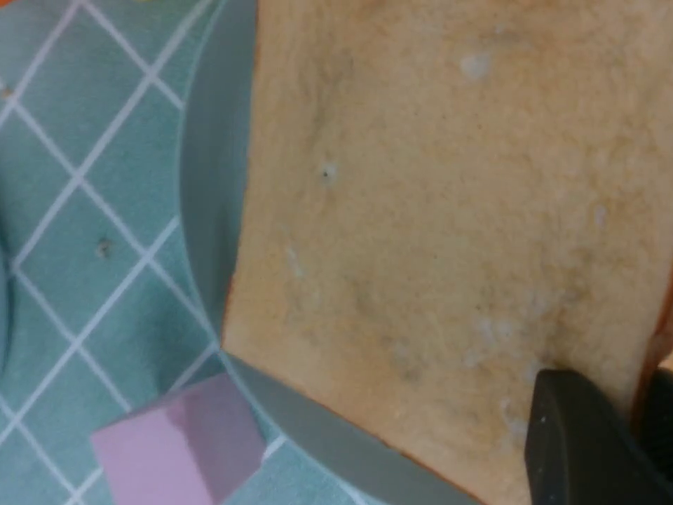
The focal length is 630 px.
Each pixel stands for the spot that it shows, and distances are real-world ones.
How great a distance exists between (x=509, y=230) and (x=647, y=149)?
1.14 inches

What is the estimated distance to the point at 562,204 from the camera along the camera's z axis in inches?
4.76

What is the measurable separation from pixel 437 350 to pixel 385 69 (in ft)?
0.202

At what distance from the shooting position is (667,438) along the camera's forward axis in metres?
0.101

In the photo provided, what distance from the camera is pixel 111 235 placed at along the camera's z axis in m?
0.235

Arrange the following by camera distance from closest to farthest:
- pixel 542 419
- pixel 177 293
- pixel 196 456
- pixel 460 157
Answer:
pixel 542 419 → pixel 460 157 → pixel 196 456 → pixel 177 293

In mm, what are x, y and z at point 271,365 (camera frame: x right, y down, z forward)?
(-16, 28, 156)

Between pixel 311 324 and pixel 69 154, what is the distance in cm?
14.0

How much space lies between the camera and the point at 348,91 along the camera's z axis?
142 mm

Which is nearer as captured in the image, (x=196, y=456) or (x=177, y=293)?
(x=196, y=456)

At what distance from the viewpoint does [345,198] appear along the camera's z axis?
0.473ft

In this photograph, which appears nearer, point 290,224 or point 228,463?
point 290,224

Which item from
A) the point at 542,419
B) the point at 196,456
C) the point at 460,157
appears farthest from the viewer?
the point at 196,456

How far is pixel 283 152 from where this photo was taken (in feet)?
0.496

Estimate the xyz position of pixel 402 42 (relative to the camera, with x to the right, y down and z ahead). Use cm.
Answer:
(1.4, -4.5, 13.5)

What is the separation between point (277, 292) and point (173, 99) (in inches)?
4.02

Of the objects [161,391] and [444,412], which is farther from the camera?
[161,391]

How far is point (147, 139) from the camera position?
22.7cm

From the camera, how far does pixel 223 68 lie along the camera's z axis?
7.66 inches

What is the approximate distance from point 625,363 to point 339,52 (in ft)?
0.287

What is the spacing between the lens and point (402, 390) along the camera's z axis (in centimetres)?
14.0

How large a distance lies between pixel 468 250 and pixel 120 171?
148 mm

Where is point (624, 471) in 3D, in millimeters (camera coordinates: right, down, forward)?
(36, 28, 79)
